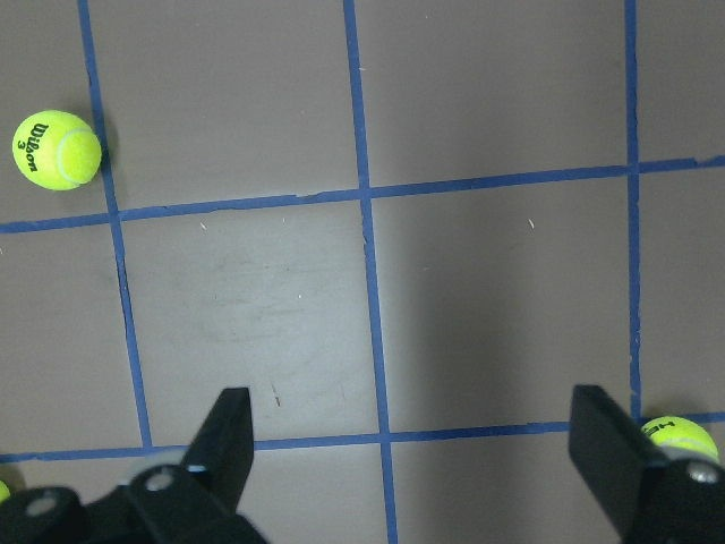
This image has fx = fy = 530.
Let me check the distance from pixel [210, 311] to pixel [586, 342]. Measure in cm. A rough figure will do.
36 centimeters

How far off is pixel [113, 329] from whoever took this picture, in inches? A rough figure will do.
21 inches

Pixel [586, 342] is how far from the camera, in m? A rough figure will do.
0.49 meters

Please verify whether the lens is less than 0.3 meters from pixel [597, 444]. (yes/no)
Yes

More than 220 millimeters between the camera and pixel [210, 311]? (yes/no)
Yes

